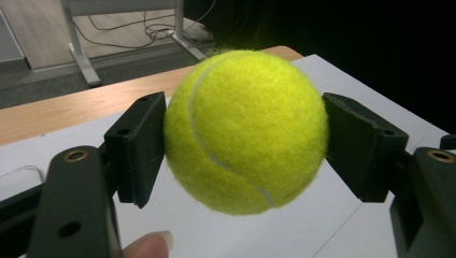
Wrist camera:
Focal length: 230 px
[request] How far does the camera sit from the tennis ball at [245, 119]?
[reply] 8.5 cm.
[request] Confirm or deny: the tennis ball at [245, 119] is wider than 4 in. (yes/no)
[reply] No.
